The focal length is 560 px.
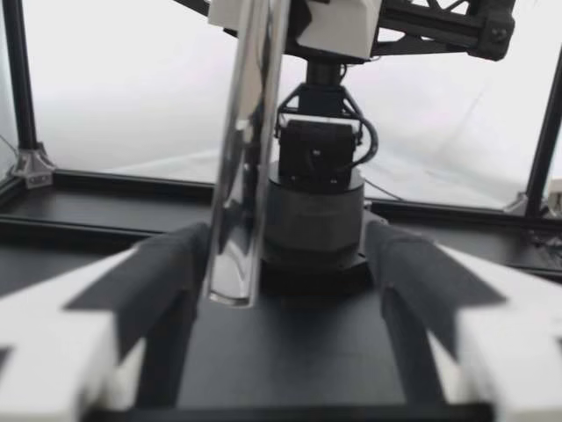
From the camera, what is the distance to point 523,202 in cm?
82.1

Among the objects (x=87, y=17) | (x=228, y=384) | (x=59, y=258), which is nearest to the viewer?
(x=228, y=384)

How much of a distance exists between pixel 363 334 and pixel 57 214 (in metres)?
0.465

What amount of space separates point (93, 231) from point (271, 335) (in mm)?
292

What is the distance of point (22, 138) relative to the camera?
0.827 m

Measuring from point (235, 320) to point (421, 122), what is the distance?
575 mm

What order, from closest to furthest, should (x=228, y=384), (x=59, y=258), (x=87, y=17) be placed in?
(x=228, y=384) → (x=59, y=258) → (x=87, y=17)

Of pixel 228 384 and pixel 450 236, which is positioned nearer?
pixel 228 384

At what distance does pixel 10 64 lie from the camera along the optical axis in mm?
793

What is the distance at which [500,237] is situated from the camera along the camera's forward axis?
2.536 ft

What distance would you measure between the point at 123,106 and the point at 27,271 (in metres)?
0.407

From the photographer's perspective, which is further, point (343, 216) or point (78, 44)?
point (78, 44)

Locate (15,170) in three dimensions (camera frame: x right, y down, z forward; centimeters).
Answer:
(-41.7, -5.4, 82.5)

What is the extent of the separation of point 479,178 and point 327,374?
63.3cm

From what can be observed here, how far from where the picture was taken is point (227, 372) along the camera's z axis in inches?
19.28

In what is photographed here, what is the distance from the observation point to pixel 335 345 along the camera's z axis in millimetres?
533

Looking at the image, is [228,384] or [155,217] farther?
[155,217]

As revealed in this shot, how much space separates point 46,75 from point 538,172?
2.588ft

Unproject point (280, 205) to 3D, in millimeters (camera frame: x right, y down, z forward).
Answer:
(-20, -3, 612)

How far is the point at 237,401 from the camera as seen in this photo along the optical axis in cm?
45.8

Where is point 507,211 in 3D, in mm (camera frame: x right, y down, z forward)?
(310, 5, 830)

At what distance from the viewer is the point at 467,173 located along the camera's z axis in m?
1.012

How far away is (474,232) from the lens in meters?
0.784
